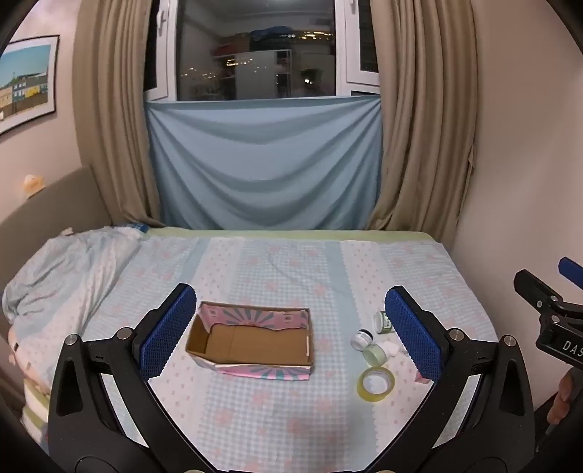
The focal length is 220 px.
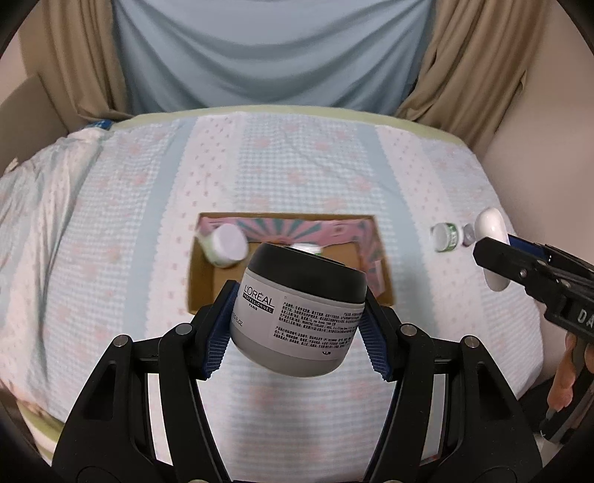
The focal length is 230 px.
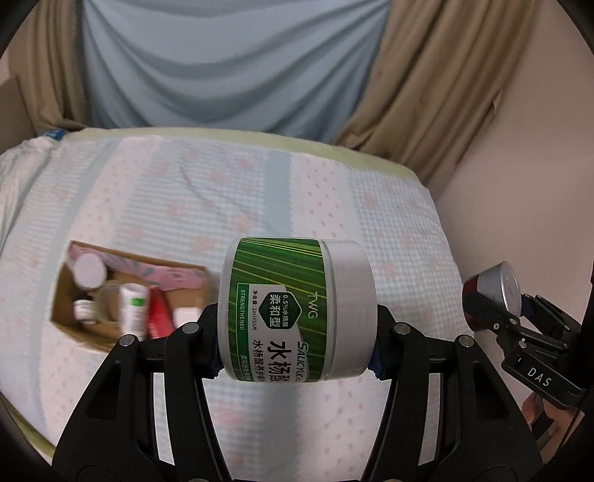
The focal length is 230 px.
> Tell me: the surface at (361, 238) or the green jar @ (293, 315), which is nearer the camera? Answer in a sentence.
The nearer one is the green jar @ (293, 315).
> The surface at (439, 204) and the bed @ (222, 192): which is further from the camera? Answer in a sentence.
The surface at (439, 204) is further.
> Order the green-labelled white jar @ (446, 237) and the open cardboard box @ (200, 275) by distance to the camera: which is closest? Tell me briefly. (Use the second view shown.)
The open cardboard box, by the look of it.
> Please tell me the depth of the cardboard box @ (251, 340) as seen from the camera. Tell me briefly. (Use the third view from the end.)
Maybe 57.1 centimeters.
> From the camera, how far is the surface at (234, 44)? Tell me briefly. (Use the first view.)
Approximately 84.9 centimeters.
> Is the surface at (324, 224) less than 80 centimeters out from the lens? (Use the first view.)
no
